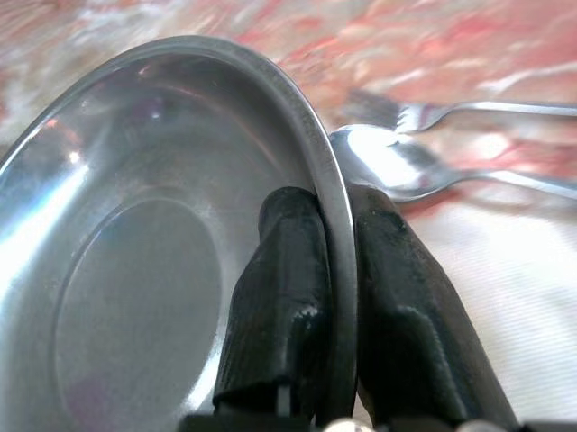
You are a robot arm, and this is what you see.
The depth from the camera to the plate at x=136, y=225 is 15.8 centimetres.
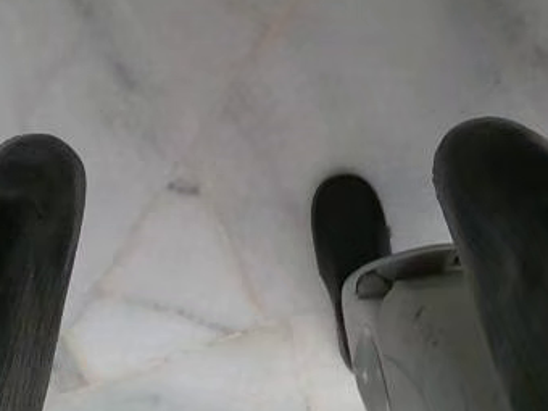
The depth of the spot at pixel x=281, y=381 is 67.7 centimetres.
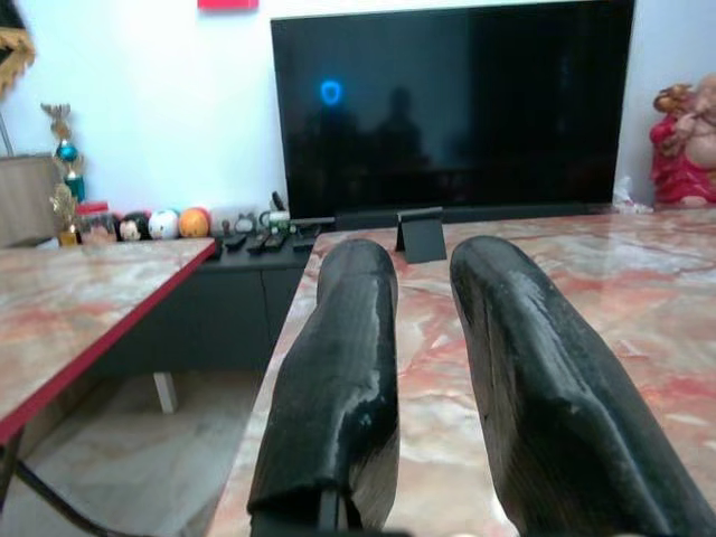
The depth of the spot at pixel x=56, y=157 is 153.5 centimetres.
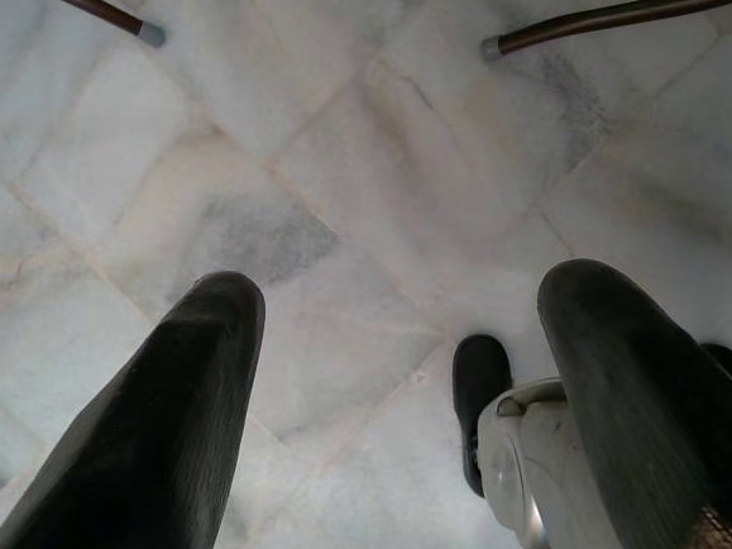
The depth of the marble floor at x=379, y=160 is 65.4 centimetres.
